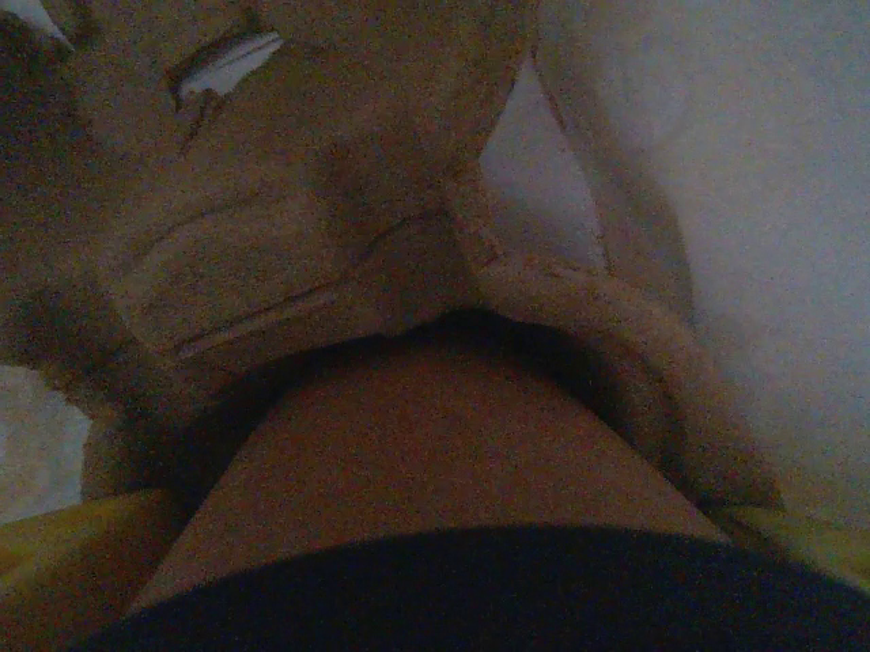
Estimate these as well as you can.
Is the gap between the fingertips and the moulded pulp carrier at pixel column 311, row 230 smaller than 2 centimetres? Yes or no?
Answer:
no
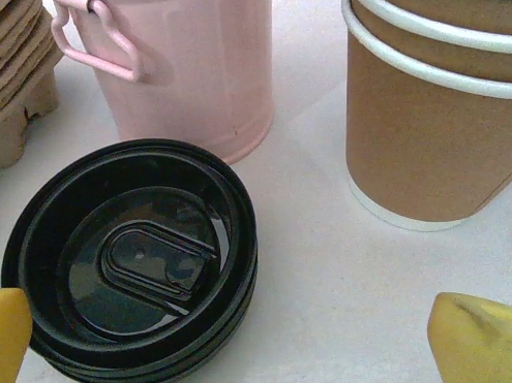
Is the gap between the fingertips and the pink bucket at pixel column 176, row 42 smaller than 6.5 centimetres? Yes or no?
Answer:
no
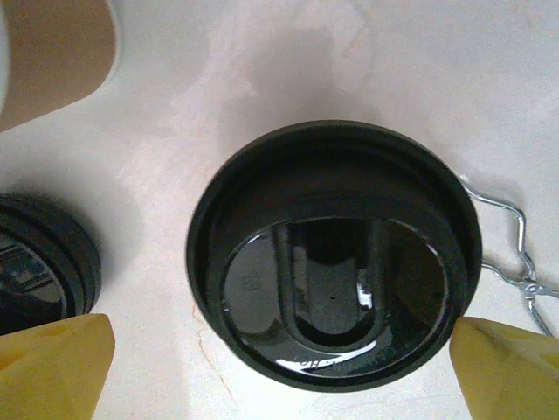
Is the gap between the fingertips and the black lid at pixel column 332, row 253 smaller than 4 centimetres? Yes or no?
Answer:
yes
